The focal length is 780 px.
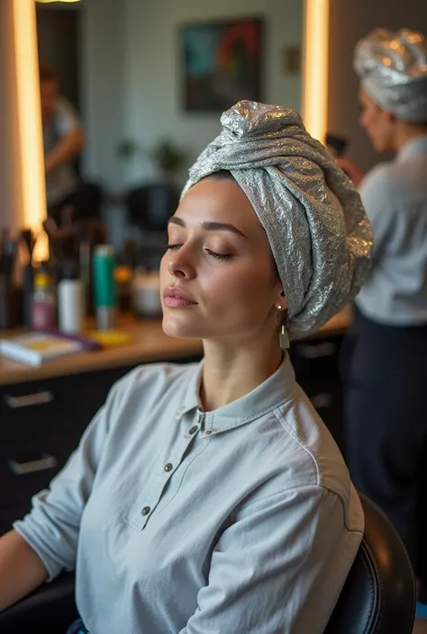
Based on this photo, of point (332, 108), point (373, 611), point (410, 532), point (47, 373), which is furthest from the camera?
point (332, 108)

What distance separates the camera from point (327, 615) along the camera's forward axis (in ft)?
3.04

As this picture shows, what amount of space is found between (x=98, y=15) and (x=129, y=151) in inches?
14.7

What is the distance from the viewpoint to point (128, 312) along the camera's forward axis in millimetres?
2207

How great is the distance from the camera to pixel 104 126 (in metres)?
2.22

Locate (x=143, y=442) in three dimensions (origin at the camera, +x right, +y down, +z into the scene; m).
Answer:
(-0.10, 0.18, 1.15)

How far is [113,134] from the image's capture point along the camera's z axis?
2.24m

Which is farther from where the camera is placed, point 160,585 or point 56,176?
point 56,176

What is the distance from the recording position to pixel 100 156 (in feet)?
7.38

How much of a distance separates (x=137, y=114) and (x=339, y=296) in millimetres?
1355

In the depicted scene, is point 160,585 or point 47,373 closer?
point 160,585

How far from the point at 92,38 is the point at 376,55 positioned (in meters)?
0.76

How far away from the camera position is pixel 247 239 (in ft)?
3.24

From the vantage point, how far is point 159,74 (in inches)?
88.5

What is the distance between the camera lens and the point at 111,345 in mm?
1892

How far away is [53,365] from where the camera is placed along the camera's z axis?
5.73 ft

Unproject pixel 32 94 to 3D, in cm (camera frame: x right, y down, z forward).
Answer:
(-49, -61, 213)

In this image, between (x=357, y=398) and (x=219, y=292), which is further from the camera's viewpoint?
(x=357, y=398)

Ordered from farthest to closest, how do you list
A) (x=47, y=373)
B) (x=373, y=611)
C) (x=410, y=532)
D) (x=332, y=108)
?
(x=332, y=108), (x=410, y=532), (x=47, y=373), (x=373, y=611)

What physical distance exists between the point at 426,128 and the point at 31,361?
111cm

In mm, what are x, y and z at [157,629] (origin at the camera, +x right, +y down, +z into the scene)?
(-72, 402, 1005)

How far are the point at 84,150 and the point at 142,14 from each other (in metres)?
0.41

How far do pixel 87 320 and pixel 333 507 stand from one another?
1292mm
